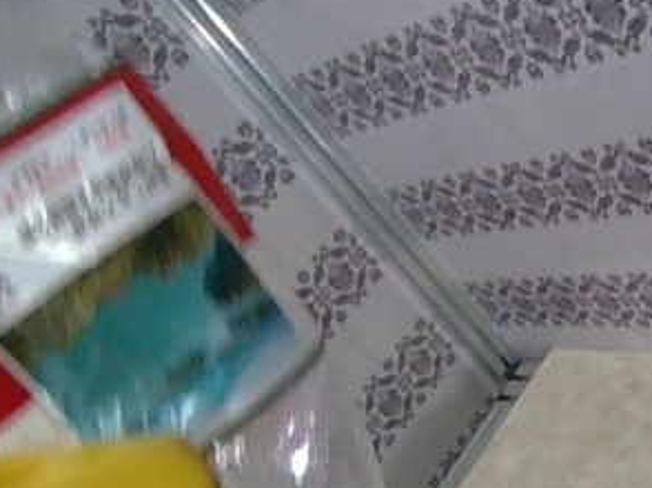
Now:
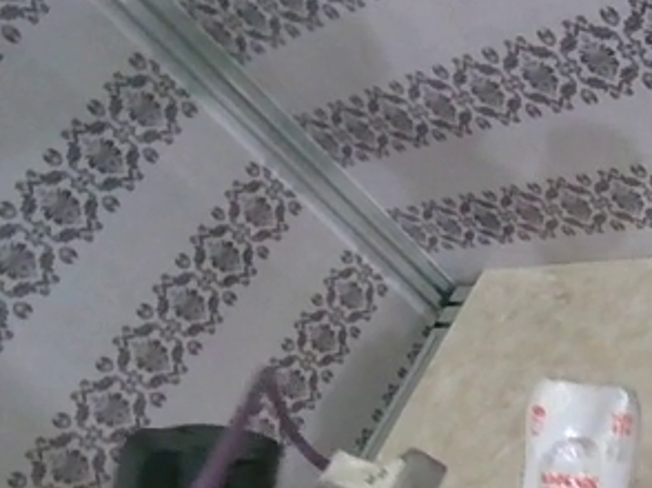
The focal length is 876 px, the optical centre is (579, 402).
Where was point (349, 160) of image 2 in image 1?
[433, 234]
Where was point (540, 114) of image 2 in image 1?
[629, 213]
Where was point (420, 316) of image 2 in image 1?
[484, 386]
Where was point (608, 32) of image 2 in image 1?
out of view
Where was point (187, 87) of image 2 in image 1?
[287, 156]
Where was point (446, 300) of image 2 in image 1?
[512, 373]
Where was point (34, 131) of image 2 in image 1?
hidden
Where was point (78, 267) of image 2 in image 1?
hidden
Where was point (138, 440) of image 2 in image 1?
moved
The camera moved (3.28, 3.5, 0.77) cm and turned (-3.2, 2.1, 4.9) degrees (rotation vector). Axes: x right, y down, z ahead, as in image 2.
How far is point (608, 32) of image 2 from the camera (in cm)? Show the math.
Same point in image 1: out of view, so can't triangulate
Depth by eye ≈ 59.6 cm
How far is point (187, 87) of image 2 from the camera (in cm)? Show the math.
Same point in image 1: (287, 156)
Lens distortion: small
Corrected for the turn = (287, 156) rotated by (3.2, -2.1, -4.9) degrees = (223, 127)
Shift in y = 127 - 87 = 40 px
Pixels from centre = 127 - 402 = -275 px
Depth = (focal length × move down - pixels from centre × move ahead) / shift = (876 × 3.5 - (-275) × 0.77) / 40 = (3066 - (-211.75)) / 40 = 3277.75 / 40 = 81.9 cm
